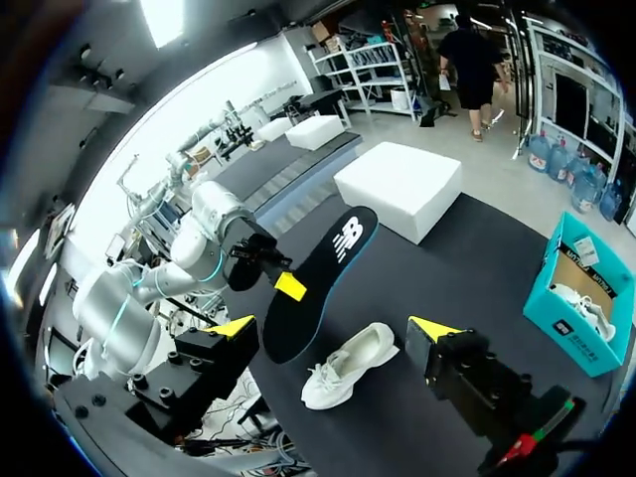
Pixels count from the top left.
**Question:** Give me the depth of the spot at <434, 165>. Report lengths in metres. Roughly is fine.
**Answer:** Close to 0.61 m.

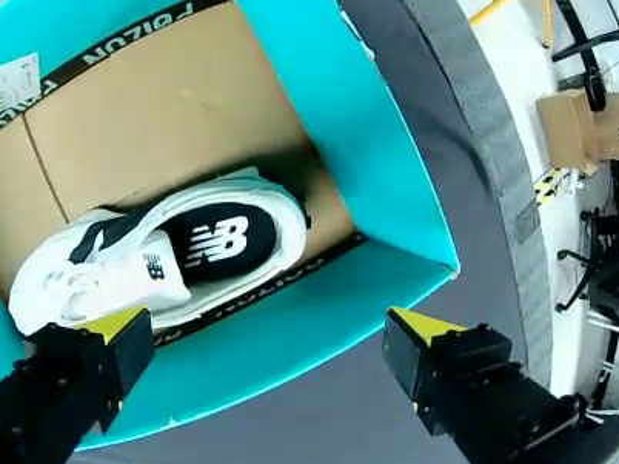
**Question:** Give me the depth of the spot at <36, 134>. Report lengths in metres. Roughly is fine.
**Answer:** Close to 0.23 m.

